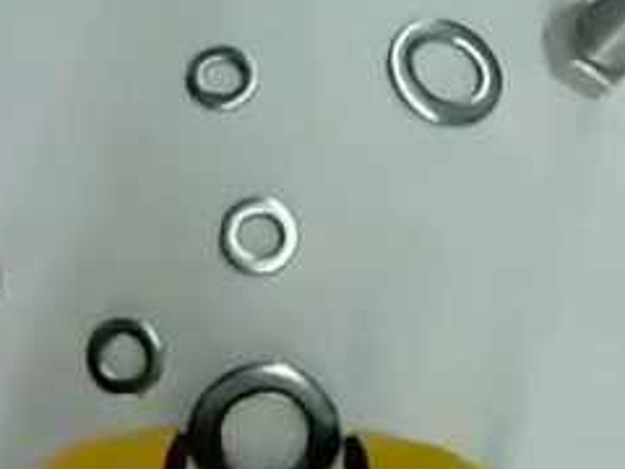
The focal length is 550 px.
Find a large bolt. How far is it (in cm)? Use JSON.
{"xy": [595, 40], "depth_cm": 13.7}
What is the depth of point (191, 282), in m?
0.135
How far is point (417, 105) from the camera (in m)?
0.150
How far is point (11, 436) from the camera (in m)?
0.123
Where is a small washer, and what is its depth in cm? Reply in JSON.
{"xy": [259, 209], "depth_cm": 14.0}
